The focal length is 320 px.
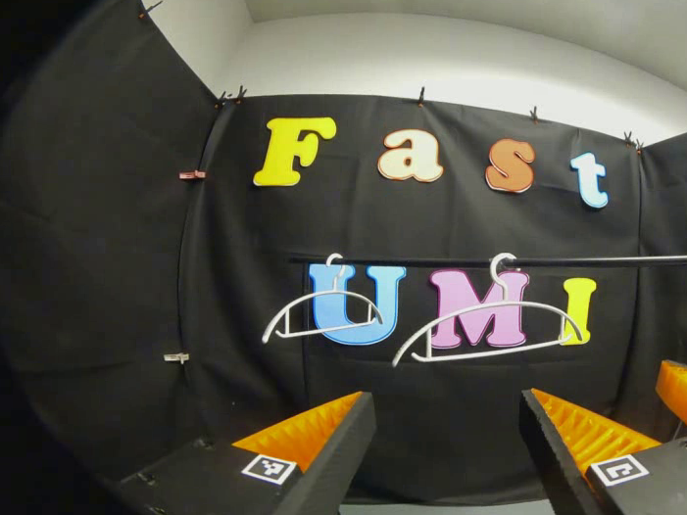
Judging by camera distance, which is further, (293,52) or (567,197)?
(293,52)

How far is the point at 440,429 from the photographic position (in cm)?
64.3

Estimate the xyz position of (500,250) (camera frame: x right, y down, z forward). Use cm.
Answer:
(37.0, -1.9, 67.7)

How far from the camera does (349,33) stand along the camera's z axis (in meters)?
0.960

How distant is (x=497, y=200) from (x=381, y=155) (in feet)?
1.124

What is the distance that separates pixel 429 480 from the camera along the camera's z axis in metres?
0.640

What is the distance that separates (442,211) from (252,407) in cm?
83.1

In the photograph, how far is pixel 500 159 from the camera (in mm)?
703

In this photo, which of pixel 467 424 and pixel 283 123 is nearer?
pixel 467 424

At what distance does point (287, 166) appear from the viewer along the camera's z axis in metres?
0.864

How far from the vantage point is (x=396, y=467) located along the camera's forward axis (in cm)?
66.2

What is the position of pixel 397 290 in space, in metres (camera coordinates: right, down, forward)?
(0.126, 0.089, 0.733)

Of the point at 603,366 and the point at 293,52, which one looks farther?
the point at 293,52

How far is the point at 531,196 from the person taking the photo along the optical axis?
67.6 centimetres

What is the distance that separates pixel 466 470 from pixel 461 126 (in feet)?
3.555

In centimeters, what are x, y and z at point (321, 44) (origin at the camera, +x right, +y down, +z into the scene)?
(-17.3, -92.2, 96.9)

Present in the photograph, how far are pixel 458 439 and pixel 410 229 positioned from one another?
62.6 cm

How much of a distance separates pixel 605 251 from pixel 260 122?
1.113 metres

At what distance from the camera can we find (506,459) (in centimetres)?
58.8

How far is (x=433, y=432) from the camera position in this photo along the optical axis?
0.647m

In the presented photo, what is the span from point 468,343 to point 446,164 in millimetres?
517
